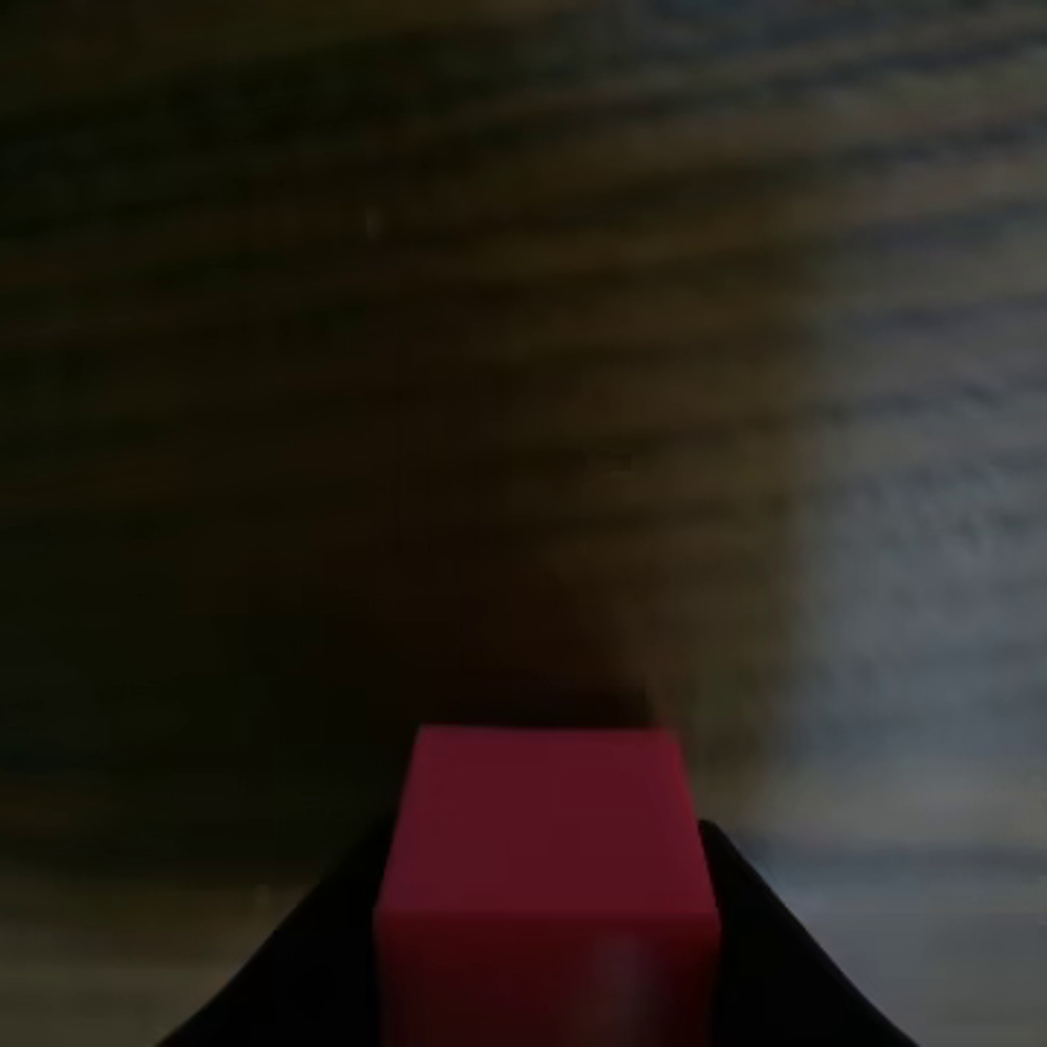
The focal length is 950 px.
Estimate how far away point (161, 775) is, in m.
0.10
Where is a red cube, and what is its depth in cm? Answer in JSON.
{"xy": [548, 920], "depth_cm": 6.6}
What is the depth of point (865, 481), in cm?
9.3
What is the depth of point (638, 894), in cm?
6.8
